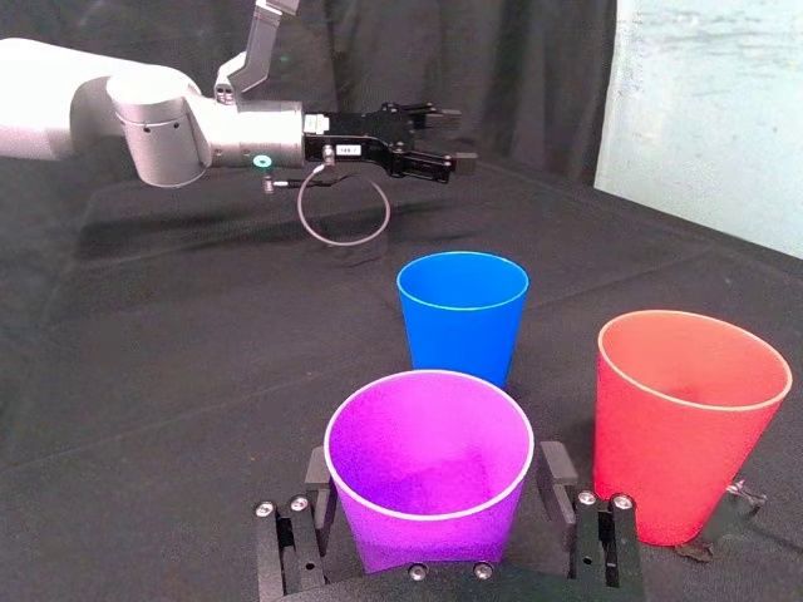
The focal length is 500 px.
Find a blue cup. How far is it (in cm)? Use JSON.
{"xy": [464, 297], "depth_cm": 28.1}
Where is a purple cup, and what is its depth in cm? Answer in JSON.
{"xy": [428, 448], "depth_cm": 19.3}
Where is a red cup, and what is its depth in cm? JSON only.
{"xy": [693, 388], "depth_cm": 21.4}
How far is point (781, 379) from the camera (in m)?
0.170
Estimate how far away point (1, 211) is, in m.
0.790
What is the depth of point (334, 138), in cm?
42.2
